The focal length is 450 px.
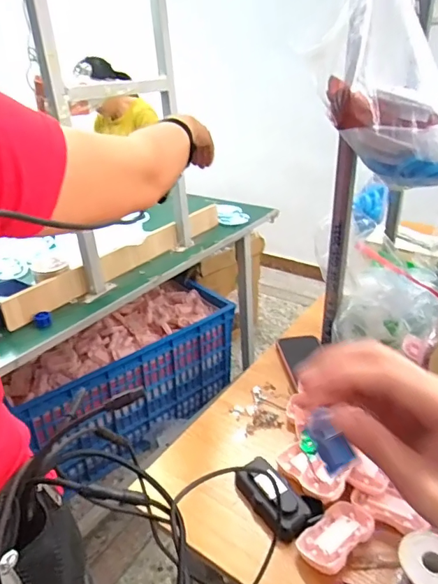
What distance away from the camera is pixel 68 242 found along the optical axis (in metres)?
1.29

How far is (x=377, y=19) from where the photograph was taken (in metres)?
0.57

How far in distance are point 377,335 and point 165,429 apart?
106.2cm

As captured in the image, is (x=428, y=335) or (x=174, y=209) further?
(x=174, y=209)

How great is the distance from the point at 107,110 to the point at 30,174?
1.79m

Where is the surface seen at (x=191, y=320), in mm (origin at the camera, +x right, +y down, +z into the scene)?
(-100, 102, 1605)

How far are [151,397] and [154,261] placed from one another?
54.8cm

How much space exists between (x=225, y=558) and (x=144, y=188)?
42.6 centimetres

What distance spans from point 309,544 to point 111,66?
197.6 centimetres

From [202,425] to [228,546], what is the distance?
0.644 ft

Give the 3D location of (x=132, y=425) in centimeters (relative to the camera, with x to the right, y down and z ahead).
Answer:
(-29.1, 44.8, 153.1)

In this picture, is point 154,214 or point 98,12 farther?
point 98,12

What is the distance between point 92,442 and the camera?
4.516 feet

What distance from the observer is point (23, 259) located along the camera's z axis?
48.99 inches

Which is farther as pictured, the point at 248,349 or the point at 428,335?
the point at 248,349

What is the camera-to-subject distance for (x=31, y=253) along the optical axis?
4.166 ft

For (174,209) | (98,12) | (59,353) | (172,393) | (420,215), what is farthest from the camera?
(98,12)

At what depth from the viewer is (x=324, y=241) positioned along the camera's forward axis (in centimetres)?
76.8

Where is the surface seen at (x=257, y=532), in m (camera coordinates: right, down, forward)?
(0.046, 0.287, 0.549)

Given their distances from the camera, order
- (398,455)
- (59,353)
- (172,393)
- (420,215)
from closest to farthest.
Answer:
(398,455), (420,215), (59,353), (172,393)

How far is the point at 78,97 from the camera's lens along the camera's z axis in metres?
0.93

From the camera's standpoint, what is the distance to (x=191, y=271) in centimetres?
177.1

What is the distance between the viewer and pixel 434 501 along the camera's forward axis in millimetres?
222
